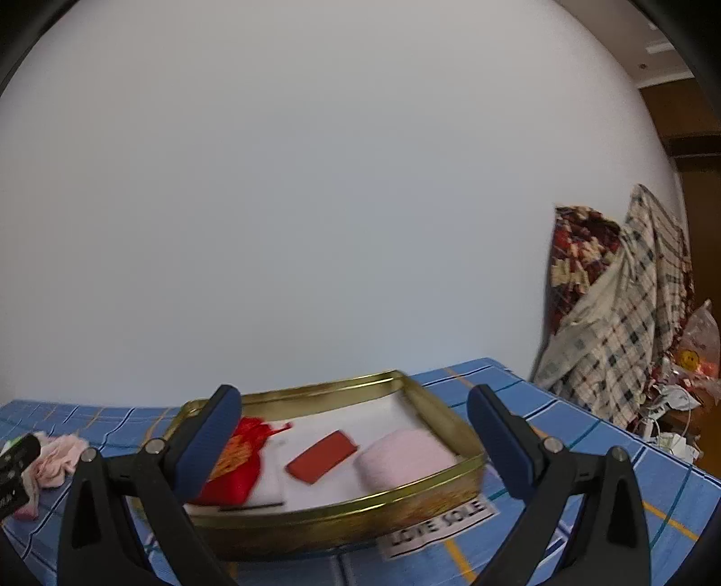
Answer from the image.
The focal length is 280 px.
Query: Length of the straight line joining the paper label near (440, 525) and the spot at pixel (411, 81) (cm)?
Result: 61.1
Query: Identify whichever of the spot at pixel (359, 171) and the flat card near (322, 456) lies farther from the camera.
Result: spot at pixel (359, 171)
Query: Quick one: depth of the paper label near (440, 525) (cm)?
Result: 15.8
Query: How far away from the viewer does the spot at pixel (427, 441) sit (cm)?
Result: 22.7
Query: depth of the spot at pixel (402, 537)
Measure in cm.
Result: 15.3
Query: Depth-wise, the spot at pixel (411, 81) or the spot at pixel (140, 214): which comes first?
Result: spot at pixel (140, 214)
